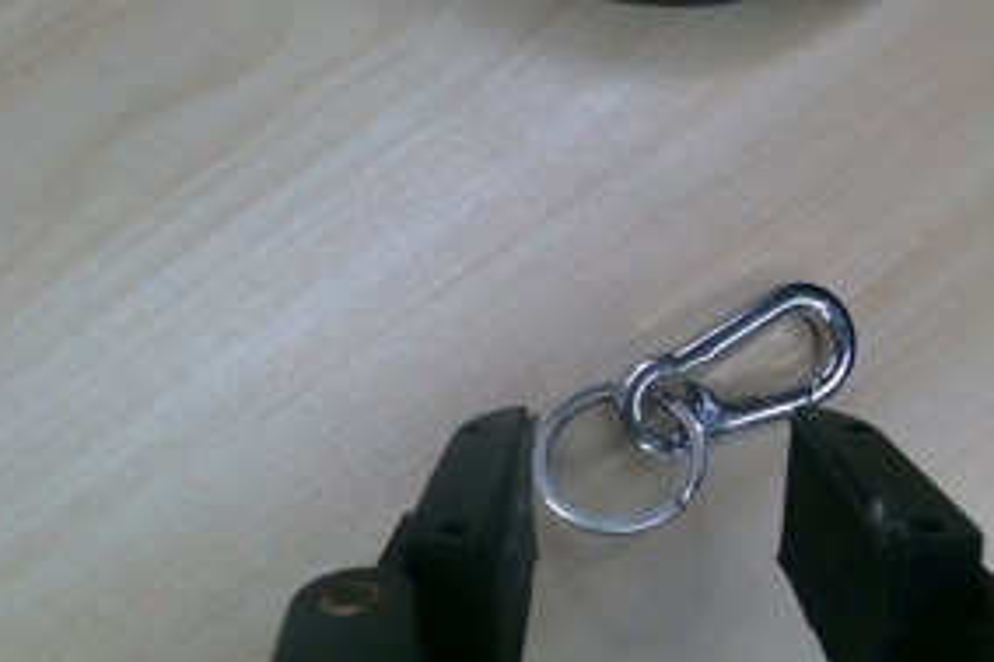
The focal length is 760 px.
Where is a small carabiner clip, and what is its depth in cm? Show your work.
Location: (726, 415)
Edges: (627, 437), (849, 318)
Apparent size = sqrt((849 - 627)^2 + (437 - 318)^2) = 252 px
Actual size ≈ 4.8 cm
Depth = focal length * actual size / apparent size = 760 * 4.8 / 252 = 14.5 cm
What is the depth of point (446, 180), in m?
0.135
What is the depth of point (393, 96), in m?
0.133
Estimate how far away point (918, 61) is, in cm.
14.8
